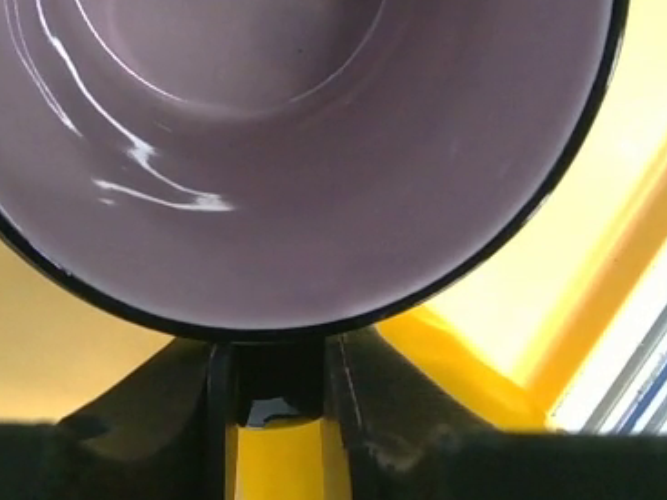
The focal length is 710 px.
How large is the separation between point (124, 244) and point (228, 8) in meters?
0.049

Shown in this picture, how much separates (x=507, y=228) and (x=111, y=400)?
0.057 metres

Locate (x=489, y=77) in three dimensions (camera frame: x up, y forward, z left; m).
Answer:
(0.027, 0.108, -0.024)

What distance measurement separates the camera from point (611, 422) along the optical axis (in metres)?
0.299

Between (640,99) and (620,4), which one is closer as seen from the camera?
(620,4)

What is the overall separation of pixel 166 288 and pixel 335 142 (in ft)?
0.137

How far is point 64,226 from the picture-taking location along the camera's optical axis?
0.304ft

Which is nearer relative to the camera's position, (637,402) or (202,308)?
(202,308)

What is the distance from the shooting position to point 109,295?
0.093m

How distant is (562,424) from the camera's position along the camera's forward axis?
28.8cm

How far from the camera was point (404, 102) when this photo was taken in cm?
11.9

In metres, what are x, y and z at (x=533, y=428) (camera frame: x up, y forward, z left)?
(-0.041, 0.168, -0.046)

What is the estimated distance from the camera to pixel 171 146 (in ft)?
0.382

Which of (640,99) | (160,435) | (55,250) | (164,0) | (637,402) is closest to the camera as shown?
(160,435)

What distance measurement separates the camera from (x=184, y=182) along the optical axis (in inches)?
4.47

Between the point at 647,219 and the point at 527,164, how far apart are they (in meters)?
0.166

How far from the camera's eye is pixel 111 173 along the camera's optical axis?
0.345ft

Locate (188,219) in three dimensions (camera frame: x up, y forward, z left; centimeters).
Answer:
(0.5, 10.9, 2.3)

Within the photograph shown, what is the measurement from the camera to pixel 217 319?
100 mm

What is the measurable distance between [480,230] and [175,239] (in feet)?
0.147

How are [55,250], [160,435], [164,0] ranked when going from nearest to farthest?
1. [160,435]
2. [55,250]
3. [164,0]

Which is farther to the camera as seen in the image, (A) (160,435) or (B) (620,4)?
(B) (620,4)

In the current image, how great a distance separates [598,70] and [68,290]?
7.6cm
